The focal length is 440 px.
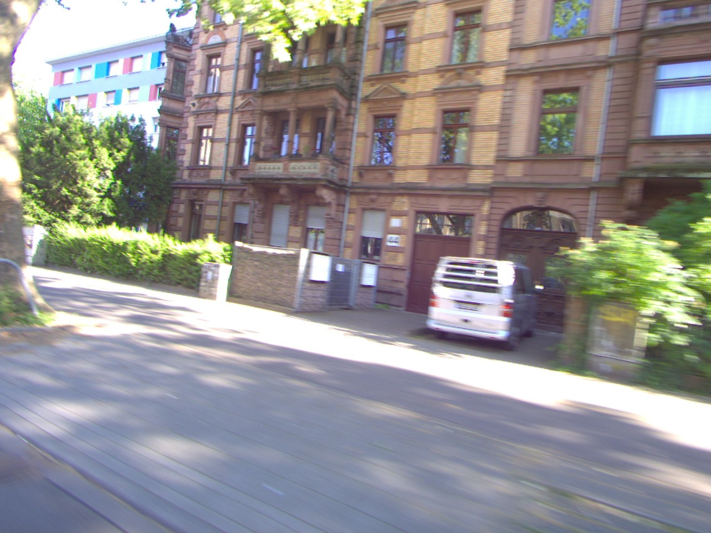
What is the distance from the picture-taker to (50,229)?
18.2 meters

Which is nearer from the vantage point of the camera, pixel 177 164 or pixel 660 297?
pixel 660 297

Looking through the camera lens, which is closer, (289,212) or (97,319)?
(97,319)

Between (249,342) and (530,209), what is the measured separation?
11098 mm

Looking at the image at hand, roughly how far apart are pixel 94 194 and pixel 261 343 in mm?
13423

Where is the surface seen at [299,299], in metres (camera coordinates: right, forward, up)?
(-1.52, 11.97, -0.86)

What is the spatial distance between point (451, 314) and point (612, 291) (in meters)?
3.21

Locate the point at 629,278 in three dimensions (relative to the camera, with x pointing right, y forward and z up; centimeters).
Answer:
(491, 771, -21)

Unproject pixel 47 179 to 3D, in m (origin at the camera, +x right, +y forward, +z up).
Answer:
(-12.26, 17.98, 3.34)

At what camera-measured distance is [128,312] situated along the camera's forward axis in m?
9.18

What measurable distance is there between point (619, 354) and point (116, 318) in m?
9.12

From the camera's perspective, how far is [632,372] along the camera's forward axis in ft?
24.3

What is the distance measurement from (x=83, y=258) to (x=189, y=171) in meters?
7.74

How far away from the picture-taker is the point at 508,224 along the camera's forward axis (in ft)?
53.7

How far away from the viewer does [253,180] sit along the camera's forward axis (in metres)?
18.7

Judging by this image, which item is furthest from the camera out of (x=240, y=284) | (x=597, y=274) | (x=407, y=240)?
(x=407, y=240)

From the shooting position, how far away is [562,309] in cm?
1399

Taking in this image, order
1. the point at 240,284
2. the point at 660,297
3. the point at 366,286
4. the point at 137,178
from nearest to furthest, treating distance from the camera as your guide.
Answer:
1. the point at 660,297
2. the point at 240,284
3. the point at 366,286
4. the point at 137,178

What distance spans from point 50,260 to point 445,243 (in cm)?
1553

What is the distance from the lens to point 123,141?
18027 mm

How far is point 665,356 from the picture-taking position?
7475 mm

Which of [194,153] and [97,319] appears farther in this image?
[194,153]

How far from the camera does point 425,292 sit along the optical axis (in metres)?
16.2
